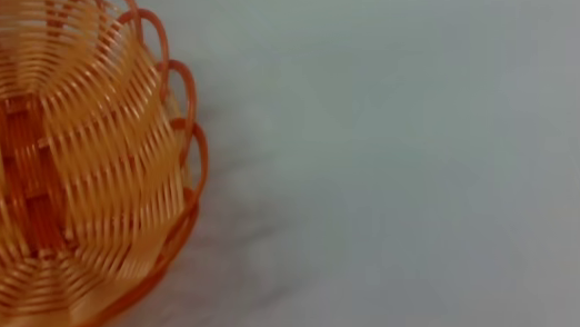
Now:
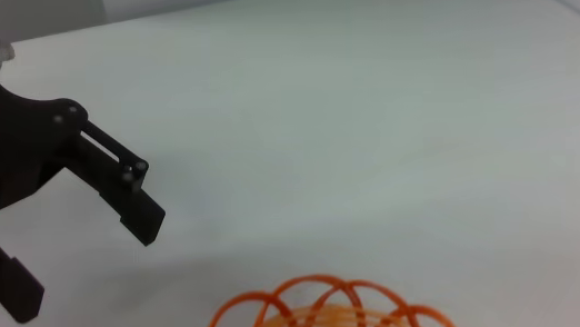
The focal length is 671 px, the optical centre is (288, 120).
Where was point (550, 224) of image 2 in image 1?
out of view
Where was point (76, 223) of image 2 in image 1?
out of view
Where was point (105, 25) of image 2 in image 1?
out of view
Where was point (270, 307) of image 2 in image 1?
out of view
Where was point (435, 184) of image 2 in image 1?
out of view
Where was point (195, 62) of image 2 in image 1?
out of view
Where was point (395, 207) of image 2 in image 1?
out of view
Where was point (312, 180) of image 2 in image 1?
out of view
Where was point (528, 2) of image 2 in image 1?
out of view
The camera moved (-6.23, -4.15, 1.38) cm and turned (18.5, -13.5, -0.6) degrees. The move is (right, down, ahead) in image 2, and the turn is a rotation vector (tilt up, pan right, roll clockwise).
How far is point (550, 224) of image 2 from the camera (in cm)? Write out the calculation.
Same point in image 1: out of view, so can't triangulate
Estimated depth: about 37.3 cm
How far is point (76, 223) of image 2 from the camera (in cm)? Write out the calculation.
Same point in image 1: out of view, so can't triangulate
Estimated depth: about 40.9 cm
